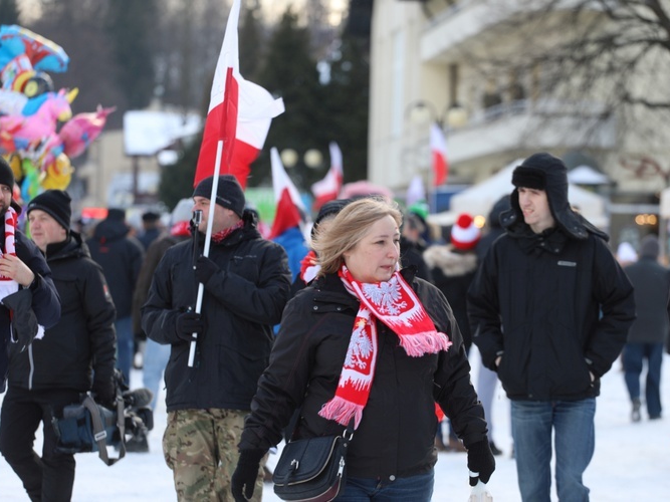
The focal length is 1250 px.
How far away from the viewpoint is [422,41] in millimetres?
42477

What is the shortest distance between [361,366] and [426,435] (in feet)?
1.22

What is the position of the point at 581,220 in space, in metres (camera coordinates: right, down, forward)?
(1.28, -0.16, 6.50)

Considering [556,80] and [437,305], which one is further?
[556,80]

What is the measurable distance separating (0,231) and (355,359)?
2.43 meters

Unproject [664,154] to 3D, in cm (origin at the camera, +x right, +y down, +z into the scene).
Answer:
(801, -236, 3038)

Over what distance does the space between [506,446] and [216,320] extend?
5452mm

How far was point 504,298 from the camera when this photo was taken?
651cm

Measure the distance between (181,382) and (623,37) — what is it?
65.5ft

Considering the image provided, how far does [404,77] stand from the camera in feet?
148

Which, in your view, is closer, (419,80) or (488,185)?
(488,185)

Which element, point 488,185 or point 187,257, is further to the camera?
point 488,185

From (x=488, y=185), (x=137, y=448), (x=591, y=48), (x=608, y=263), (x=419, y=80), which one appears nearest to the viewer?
(x=608, y=263)

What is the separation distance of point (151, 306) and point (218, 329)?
0.41 m

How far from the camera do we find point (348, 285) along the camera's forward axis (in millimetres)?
4496

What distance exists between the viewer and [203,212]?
6436mm

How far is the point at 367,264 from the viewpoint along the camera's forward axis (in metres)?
4.50

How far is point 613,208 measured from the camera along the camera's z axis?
27.6 m

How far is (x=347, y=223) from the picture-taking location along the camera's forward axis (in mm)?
4539

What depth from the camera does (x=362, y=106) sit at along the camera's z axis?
174ft

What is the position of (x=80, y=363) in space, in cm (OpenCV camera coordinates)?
(-143, 64, 704)

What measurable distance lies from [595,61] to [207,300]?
65.9 ft

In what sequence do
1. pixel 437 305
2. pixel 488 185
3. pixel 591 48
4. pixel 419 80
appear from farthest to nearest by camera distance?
1. pixel 419 80
2. pixel 591 48
3. pixel 488 185
4. pixel 437 305
